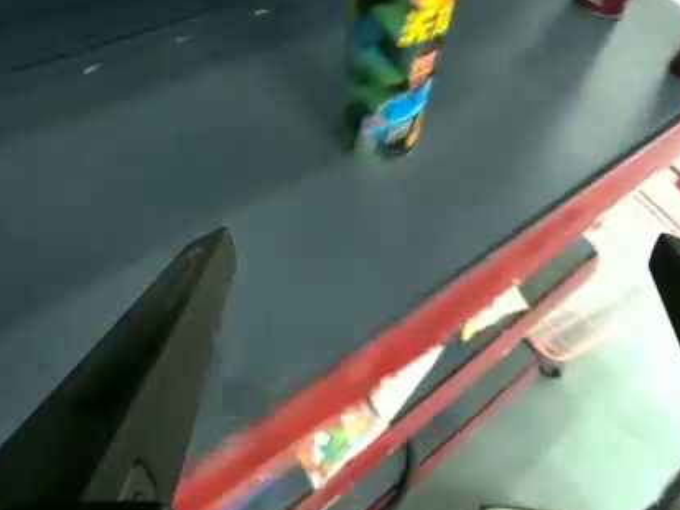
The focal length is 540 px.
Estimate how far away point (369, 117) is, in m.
0.42
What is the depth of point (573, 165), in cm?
48.8
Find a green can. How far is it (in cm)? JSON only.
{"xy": [399, 60], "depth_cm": 37.5}
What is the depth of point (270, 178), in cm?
42.7
